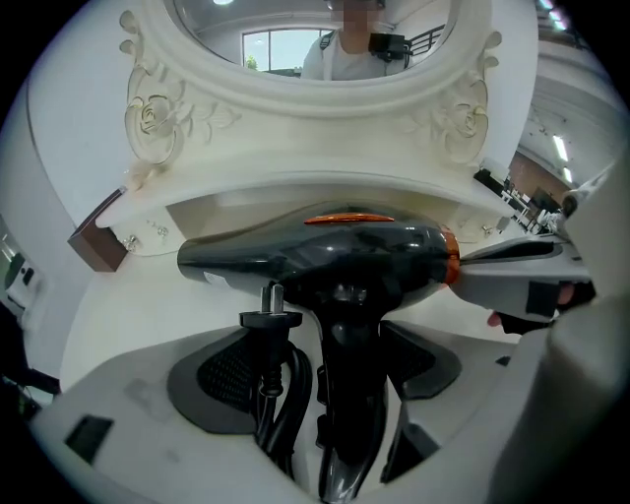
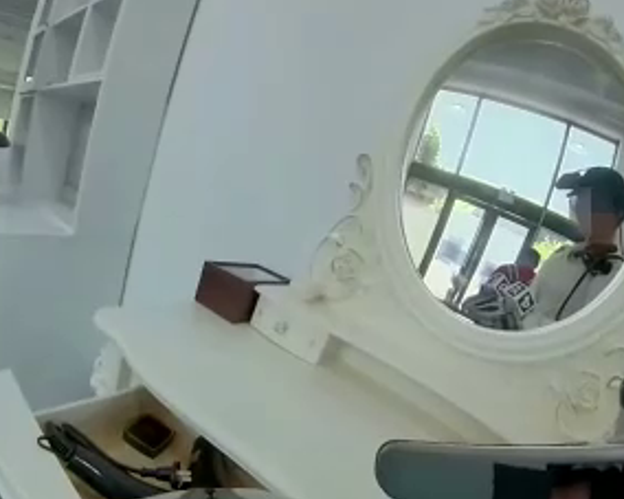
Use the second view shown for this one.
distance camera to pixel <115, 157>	94 cm.
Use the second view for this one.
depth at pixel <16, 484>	17 cm.
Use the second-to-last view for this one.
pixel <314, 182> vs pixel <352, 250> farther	Pixel <314, 182>.
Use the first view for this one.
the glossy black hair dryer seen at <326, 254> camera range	8 cm.
